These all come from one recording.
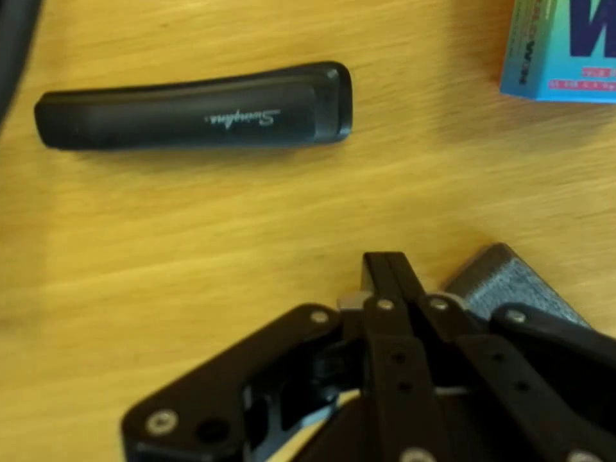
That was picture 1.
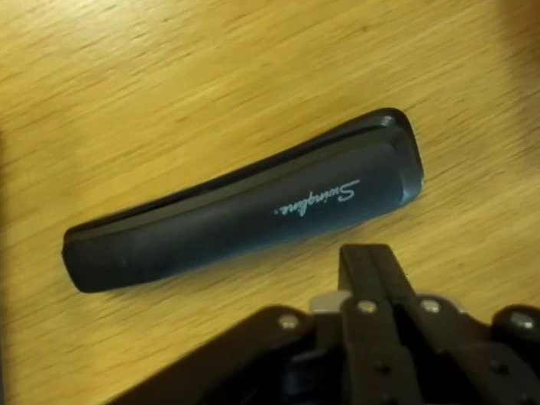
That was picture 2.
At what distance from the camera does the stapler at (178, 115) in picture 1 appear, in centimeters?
22.8
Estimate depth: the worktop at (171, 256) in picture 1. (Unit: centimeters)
30.5
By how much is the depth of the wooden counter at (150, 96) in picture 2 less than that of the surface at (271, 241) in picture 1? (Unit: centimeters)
4.0
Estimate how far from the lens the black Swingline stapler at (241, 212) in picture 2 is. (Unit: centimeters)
22.0
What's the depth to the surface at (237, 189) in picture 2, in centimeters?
23.5
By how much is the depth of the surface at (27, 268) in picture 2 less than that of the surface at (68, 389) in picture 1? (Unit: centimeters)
6.6
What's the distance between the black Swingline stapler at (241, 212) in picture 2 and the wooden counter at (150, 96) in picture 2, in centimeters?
8.2
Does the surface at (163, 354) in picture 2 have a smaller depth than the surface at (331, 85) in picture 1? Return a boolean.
False
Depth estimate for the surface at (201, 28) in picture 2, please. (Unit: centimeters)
26.0
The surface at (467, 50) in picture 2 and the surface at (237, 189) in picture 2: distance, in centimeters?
13.0
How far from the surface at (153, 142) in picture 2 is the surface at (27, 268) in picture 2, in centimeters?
8.9
